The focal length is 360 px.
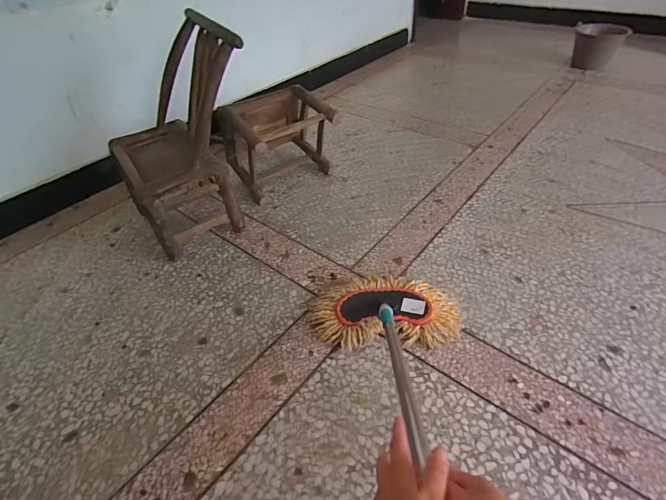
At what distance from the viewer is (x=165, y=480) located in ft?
2.472

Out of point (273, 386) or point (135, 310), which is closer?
point (273, 386)

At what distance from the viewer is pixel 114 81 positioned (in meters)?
1.534

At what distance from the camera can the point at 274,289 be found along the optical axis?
1.115m

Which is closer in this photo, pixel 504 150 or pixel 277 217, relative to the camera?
pixel 277 217

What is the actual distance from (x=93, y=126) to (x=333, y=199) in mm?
1114

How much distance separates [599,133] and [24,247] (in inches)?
105.52

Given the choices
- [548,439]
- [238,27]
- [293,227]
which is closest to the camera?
[548,439]

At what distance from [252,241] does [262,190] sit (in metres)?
0.307

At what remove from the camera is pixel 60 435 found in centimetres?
85.0

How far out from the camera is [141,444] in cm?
81.4

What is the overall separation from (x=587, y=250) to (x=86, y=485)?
1.513 meters

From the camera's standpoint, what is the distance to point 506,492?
706 millimetres

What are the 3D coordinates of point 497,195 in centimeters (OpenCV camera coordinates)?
(65.8, -21.9, 144.6)

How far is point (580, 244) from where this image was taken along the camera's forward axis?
121.8cm

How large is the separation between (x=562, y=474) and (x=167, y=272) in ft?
3.901

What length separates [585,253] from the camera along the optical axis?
1.185 meters

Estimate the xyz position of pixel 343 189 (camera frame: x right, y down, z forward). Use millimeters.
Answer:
(45, -255, 1520)

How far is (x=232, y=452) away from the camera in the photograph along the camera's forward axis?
2.559 ft

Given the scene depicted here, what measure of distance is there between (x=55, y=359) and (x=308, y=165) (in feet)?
3.906

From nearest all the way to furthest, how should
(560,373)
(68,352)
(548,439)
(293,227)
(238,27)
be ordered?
(548,439), (560,373), (68,352), (293,227), (238,27)

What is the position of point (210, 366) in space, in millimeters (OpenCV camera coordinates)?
(-319, 301, 937)

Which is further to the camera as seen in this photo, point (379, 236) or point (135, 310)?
point (379, 236)
